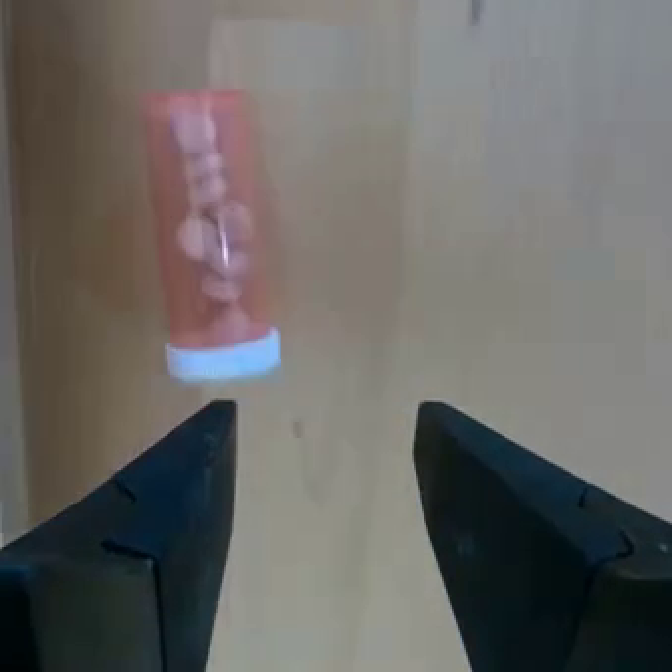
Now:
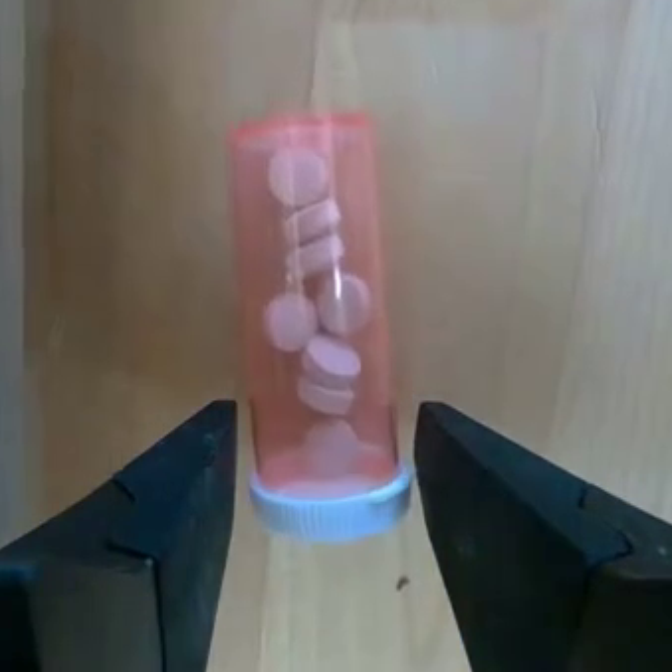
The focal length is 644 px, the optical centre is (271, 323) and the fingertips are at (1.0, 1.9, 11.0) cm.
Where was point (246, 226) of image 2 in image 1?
[159, 171]
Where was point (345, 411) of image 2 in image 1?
[237, 298]
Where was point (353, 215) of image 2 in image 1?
[235, 162]
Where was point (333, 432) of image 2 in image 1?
[229, 314]
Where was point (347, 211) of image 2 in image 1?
[231, 159]
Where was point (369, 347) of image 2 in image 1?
[253, 254]
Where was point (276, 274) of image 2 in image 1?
[183, 204]
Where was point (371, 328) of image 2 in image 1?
[253, 240]
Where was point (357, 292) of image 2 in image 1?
[241, 214]
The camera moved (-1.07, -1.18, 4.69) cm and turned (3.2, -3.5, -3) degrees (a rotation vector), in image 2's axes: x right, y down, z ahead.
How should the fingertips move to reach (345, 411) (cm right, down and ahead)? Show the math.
Match in image 1: (237, 298)
Lens distortion: small
Corrected for the turn = (237, 298) rotated by (-3.2, 3.5, 3) degrees = (277, 333)
Parallax in y = 333 - 411 = -78 px
Pixels from centre = 333 - 323 = 10 px
Depth = (focal length · move down - pixels from centre · move ahead) / parallax = (644 · (-1.18) - 10 · 4.69) / (-78) = (-759.92 - 46.9) / (-78) = -806.82 / (-78) = 10.3 cm
Right of the camera = (x - centre x) · depth / focal length = (345 - 271) · 10.3 / 644 = 1.2 cm
Down from the camera = (y - centre y) · depth / focal length = (411 - 323) · 10.3 / 644 = 1.4 cm
Offset = (right, down, depth) - fingertips = (1.2, 1.4, 10.3) - (1.0, 1.9, 11.0) = (0.2, -0.5, -0.7) cm
Between the fingers? yes
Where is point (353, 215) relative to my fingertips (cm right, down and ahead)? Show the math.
Match in image 1: (235, 162)
Lens distortion: small
Corrected for the turn = (235, 162) rotated by (-3.2, 3.5, 3) degrees = (282, 199)
Parallax in x = 282 - 353 = -71 px
Pixels from centre = 282 - 271 = 11 px
Depth = (focal length · move right - pixels from centre · move ahead) / parallax = (644 · (-1.07) - 11 · 4.69) / (-71) = (-689.08 - 51.59) / (-71) = -740.67 / (-71) = 10.4 cm
Right of the camera = (x - centre x) · depth / focal length = (353 - 271) · 10.4 / 644 = 1.3 cm
Down from the camera = (y - centre y) · depth / focal length = (215 - 323) · 10.4 / 644 = -1.7 cm
Offset = (right, down, depth) - fingertips = (1.3, -1.7, 10.4) - (1.0, 1.9, 11.0) = (0.3, -3.6, -0.6) cm
Between the fingers? no
